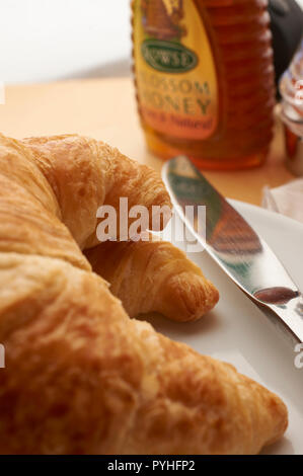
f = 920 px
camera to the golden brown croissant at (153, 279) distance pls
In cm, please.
I'd say 40.1 cm.

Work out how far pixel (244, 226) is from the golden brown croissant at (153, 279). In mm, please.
My estimate is 76 mm.

